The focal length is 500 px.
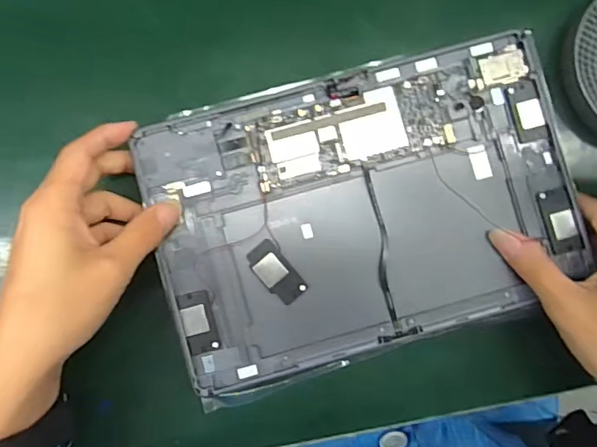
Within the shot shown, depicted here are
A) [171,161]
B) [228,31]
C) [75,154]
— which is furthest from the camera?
[228,31]

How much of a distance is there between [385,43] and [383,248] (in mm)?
151

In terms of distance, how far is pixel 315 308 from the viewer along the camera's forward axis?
1.025 ft

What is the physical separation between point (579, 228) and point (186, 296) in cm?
24.4

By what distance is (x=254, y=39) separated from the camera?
13.80 inches

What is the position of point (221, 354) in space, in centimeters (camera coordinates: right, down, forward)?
(-4.7, 7.8, 30.8)

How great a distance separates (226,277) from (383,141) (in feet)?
0.424

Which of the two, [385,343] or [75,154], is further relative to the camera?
[385,343]

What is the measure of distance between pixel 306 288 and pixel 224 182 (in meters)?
0.083

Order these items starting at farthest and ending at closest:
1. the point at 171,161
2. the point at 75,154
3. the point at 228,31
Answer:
the point at 228,31 > the point at 171,161 > the point at 75,154

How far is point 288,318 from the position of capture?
1.021 feet

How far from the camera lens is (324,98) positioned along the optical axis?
1.013 feet

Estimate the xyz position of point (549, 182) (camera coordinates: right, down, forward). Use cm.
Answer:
(15.8, -2.6, 31.4)

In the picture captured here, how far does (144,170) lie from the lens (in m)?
0.302

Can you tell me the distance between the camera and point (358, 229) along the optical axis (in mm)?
313

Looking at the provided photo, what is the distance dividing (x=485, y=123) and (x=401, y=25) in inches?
4.01

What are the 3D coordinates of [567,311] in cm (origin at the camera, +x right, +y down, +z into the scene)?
(15.3, 4.9, 28.8)

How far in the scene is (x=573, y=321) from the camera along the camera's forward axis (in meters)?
0.286

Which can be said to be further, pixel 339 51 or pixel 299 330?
pixel 339 51

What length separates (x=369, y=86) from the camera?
0.309 meters

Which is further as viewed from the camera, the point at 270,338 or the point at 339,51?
the point at 339,51

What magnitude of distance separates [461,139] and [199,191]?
0.167 metres

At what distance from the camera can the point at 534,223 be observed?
31.4 cm
